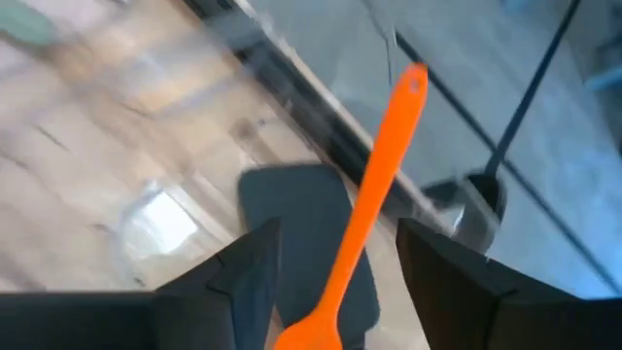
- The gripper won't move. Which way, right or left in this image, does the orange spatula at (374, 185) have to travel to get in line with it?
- Left
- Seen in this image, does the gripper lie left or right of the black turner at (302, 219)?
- Right
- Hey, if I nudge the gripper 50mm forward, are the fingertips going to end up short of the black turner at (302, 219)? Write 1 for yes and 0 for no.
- 1
